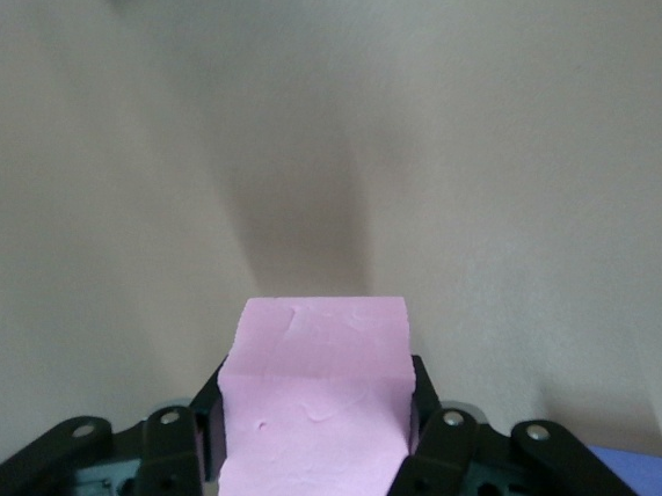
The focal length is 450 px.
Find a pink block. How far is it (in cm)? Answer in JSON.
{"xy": [318, 373], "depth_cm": 12.9}
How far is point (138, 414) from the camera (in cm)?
29.7
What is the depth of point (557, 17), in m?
0.225
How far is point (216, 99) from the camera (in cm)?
25.2
